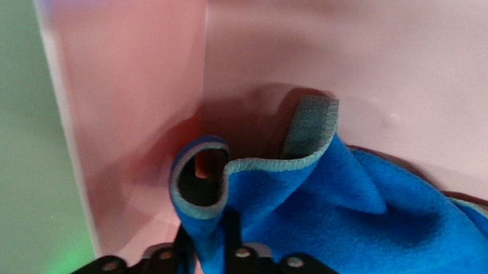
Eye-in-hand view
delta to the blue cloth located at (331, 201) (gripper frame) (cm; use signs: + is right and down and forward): [6, -1, 0]
